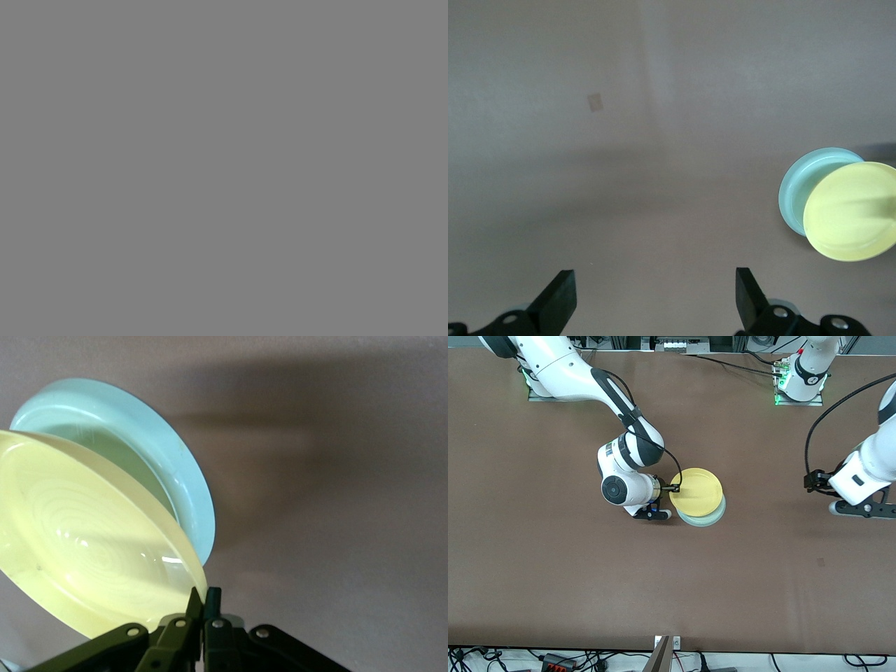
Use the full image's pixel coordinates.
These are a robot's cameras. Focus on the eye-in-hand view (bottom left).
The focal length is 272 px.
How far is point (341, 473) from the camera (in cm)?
14.5
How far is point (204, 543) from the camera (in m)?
0.189
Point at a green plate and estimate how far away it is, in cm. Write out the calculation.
Position in the image: (169, 469)
Edges: (42, 390), (213, 512)
Apparent span = sqrt((213 - 42)**2 + (512 - 390)**2) = 210 px
Physical span ~ 13.8 cm
Depth = focal length * physical span / apparent span = 272 * 13.8 / 210 = 17.9 cm
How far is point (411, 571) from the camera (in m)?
0.157
